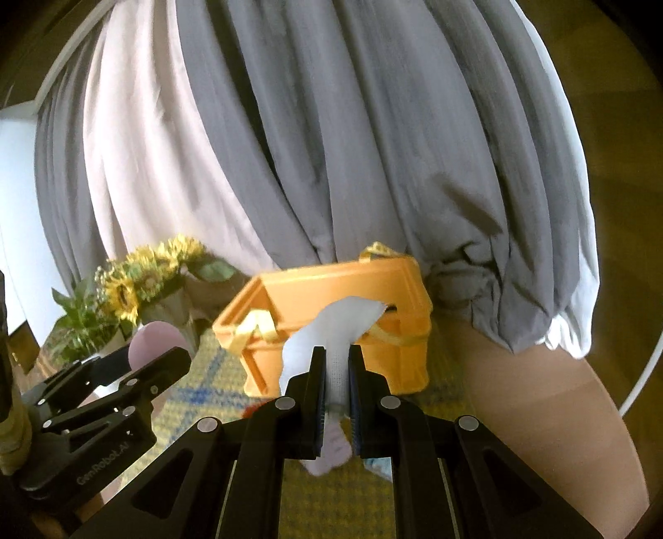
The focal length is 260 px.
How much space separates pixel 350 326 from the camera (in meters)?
0.15

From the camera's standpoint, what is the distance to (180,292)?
0.46 m

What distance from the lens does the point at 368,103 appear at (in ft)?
1.24

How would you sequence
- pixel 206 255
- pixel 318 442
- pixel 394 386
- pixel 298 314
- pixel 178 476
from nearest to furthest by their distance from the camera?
pixel 178 476
pixel 318 442
pixel 394 386
pixel 298 314
pixel 206 255

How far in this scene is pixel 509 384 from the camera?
30.1cm

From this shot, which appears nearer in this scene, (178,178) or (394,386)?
(394,386)

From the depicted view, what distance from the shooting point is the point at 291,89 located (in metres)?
0.36

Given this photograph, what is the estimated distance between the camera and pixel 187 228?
512mm

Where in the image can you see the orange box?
(398, 282)

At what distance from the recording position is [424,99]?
294 mm

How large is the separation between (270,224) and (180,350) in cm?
39.5

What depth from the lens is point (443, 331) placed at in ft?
1.50

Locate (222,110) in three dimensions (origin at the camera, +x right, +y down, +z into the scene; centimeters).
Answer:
(-21.6, -33.5, 36.9)

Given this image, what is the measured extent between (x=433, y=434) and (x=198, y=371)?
512 millimetres

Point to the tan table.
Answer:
(539, 394)

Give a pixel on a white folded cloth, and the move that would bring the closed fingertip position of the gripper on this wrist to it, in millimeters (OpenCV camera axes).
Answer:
(331, 327), offset (-3, -12, 23)

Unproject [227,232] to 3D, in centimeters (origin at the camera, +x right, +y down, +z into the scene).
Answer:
(-25.2, -12.4, 55.1)

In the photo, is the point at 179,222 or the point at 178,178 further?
the point at 179,222

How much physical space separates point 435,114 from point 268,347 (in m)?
0.42

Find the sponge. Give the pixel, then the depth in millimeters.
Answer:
(155, 336), 135 millimeters

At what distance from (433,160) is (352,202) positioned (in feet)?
0.52
